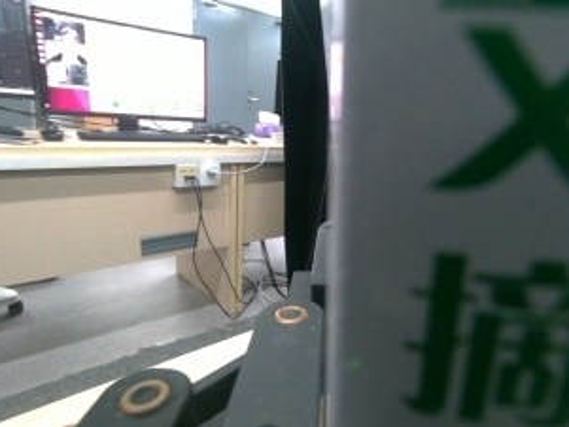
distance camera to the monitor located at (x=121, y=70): 159cm.
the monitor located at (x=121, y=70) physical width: 35cm.
